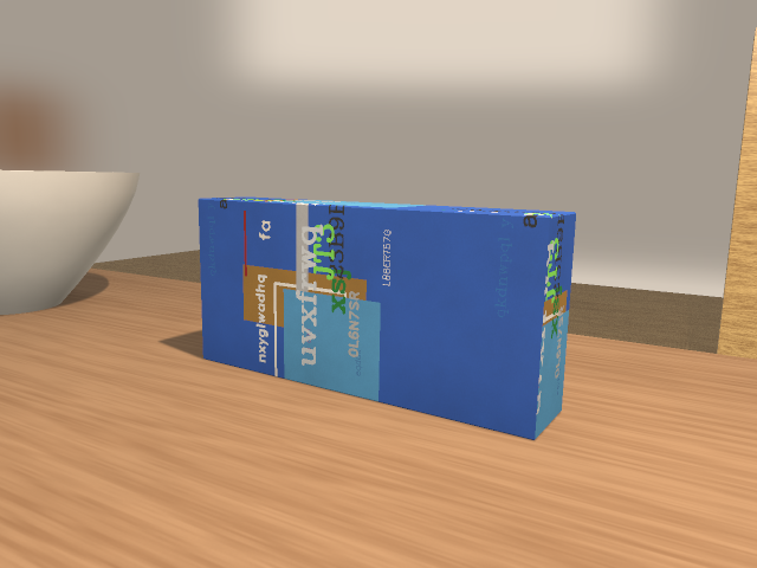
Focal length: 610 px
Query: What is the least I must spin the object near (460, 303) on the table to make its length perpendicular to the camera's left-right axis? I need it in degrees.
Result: about 58 deg
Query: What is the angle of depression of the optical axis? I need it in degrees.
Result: about 10 deg
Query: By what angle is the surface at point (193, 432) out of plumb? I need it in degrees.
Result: about 90 deg
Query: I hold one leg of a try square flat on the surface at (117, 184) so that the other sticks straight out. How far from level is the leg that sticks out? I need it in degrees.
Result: about 14 deg
